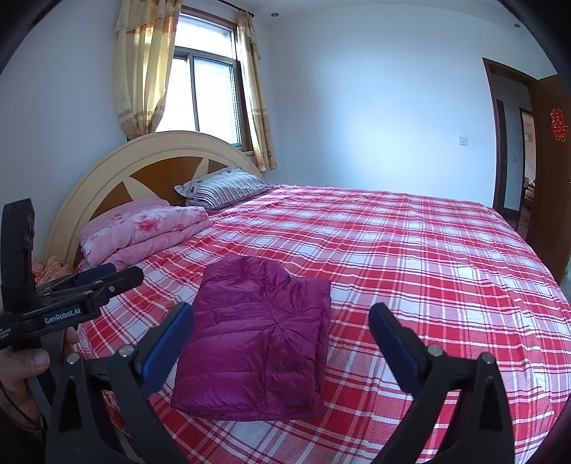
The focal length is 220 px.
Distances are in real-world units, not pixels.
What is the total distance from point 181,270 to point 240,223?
40.4 cm

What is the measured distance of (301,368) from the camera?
22.7cm

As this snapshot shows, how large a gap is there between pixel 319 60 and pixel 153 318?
2690mm

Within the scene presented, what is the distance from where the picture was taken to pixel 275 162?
1.99 m

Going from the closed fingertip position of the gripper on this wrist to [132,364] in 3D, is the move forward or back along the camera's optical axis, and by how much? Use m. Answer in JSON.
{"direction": "back", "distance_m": 0.066}

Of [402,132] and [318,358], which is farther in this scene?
[402,132]

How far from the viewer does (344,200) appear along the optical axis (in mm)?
1167

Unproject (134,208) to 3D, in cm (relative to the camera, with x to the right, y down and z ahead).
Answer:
(-76.0, -18.3, 94.9)

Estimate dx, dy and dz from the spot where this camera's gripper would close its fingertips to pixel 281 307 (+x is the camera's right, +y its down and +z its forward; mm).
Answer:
(2, 66, 209)

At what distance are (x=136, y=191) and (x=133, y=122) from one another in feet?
1.41

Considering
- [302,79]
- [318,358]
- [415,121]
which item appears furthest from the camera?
[302,79]

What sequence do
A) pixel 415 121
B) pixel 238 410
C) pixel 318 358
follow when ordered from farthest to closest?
pixel 415 121
pixel 318 358
pixel 238 410

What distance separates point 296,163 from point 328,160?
400 mm

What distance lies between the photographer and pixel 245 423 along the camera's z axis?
0.22m

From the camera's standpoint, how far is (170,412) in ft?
0.74

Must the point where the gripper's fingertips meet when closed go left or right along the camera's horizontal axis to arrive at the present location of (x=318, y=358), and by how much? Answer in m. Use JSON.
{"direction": "right", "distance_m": 0.052}

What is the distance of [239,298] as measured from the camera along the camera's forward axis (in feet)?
1.16

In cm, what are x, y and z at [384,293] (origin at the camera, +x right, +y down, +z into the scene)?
(23.5, 11.3, 44.1)

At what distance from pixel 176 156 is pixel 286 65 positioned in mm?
1872

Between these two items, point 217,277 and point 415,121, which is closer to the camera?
point 217,277

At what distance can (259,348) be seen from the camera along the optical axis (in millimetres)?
265

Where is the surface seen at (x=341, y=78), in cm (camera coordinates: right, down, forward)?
(66.4, -176.7, 178.0)

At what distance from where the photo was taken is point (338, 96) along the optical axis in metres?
1.90

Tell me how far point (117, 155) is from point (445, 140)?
2.69 metres

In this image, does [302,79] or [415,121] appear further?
[302,79]

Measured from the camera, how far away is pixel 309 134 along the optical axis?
2.25 meters

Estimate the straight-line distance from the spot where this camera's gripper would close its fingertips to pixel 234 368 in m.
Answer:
0.18
